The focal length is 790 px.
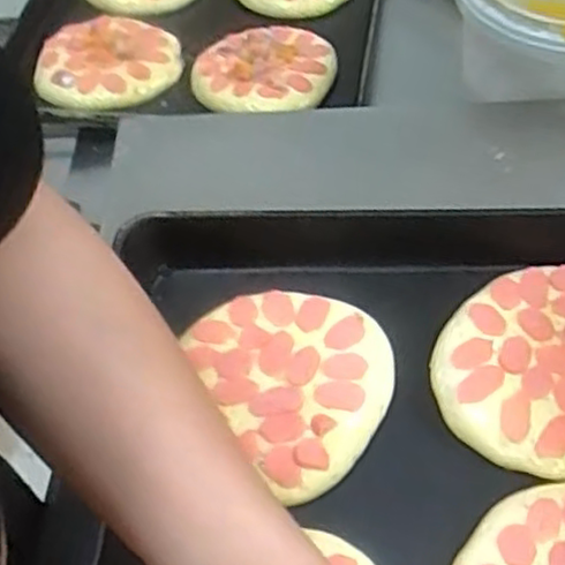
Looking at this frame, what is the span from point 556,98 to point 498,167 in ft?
0.376

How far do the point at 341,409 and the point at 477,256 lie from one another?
0.514 feet

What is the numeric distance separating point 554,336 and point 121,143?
1.316 feet

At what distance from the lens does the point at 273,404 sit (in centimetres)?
48.9

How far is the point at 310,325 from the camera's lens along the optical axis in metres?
0.525

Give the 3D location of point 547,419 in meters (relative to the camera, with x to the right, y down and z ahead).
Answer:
(0.162, 0.084, 0.466)

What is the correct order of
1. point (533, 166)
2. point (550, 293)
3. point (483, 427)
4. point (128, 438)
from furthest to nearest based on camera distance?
point (533, 166) → point (550, 293) → point (483, 427) → point (128, 438)

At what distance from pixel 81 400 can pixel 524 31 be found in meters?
0.505

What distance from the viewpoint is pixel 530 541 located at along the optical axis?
16.43 inches

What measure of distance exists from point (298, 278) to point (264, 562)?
0.948 feet

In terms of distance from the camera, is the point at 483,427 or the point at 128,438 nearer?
the point at 128,438

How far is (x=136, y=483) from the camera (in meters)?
0.322

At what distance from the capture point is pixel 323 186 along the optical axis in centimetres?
67.9

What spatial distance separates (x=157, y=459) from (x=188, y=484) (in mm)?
16

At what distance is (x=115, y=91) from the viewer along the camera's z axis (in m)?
0.876

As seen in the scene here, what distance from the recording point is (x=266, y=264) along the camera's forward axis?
0.574 m

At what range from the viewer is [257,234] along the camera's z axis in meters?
0.563

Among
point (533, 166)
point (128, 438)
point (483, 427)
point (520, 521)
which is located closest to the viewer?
point (128, 438)

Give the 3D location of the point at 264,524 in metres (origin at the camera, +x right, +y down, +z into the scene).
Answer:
(-0.007, 0.098, 0.316)

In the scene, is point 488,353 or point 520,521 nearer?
point 520,521

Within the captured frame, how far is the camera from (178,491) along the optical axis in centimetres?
31.8

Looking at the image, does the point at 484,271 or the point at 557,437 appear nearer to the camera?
the point at 557,437

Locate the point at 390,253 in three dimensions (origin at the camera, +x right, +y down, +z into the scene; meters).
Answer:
(0.077, -0.021, 0.562)
